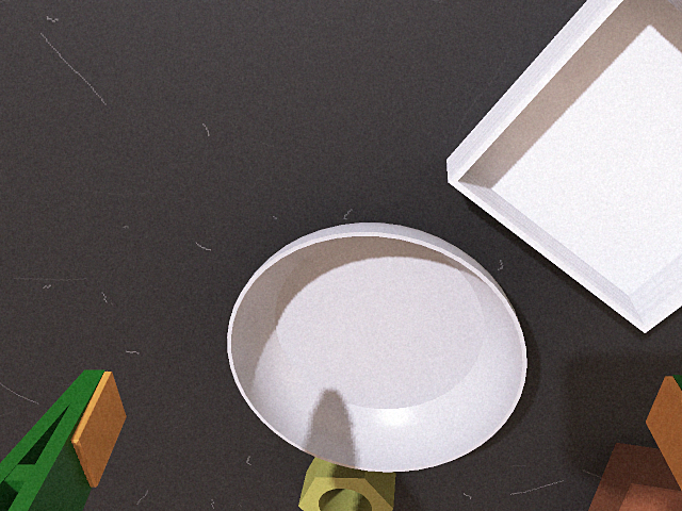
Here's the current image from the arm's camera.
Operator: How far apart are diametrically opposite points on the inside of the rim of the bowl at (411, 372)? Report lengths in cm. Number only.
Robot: 8.9
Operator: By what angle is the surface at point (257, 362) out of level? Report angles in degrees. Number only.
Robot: 61
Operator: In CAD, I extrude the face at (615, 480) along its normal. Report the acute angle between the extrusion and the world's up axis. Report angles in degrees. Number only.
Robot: 90
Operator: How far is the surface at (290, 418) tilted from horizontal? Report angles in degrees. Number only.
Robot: 74
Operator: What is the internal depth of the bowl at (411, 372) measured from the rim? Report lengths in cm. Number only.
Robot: 1.9
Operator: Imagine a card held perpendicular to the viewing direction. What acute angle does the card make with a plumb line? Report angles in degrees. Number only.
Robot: 61
